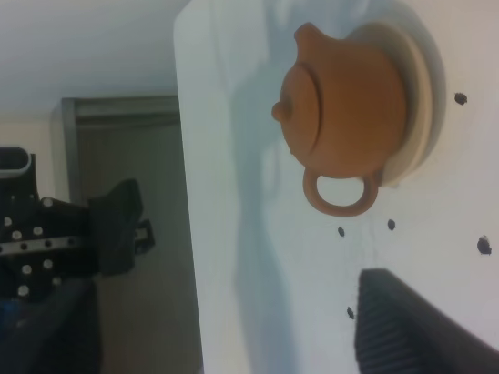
<question>False or true: the brown teapot is not smaller than the lid in real life?</question>
<answer>True</answer>
<question>In a left-right mirrored copy of this photo, which side shows the brown teapot, right or left?</question>
<answer>Left</answer>
<question>If both sat the same distance from one lamp, which of the lid or the brown teapot would cast the smaller shadow?</question>
<answer>The lid</answer>
<question>After turning this image 90 degrees to the left, is the brown teapot in the top or bottom half?</question>
<answer>Top</answer>
